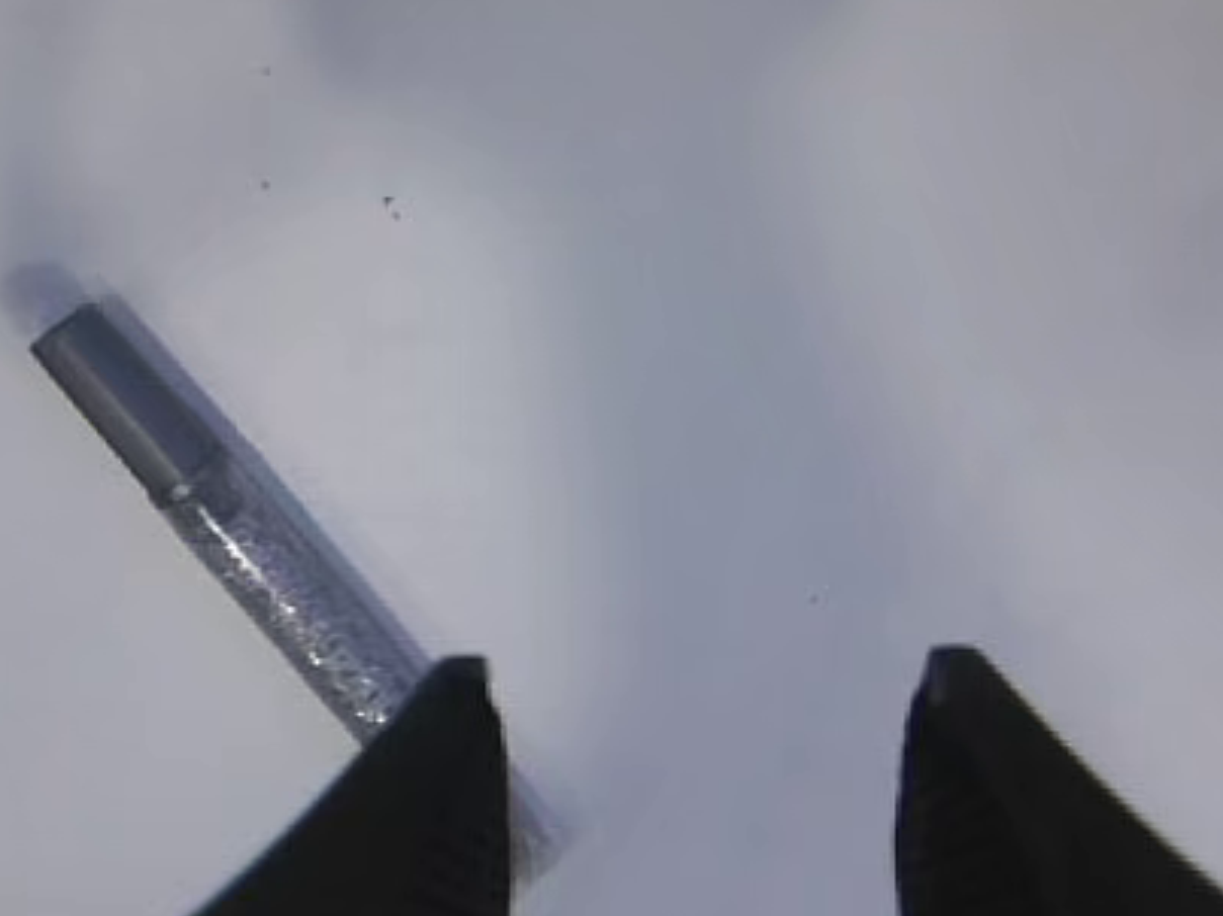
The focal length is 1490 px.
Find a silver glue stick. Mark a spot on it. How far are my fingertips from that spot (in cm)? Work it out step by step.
Where the fingertips would meet: pixel (699, 695), depth ~ 12.1 cm
Silver glue stick: pixel (238, 517), depth ~ 24.1 cm
Forward = object depth - fingertip depth = 24.1 - 12.1 = 12.0 cm
Right of the fingertips ~ -7.6 cm
Down from the fingertips ~ -0.4 cm
Total distance = sqrt(forward**2 + right**2 + down**2) = sqrt(12.0**2 + (-7.6)**2 + (-0.4)**2) = 14.2 cm
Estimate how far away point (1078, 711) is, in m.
0.297
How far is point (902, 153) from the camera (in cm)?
25.8
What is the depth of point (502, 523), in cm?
26.1
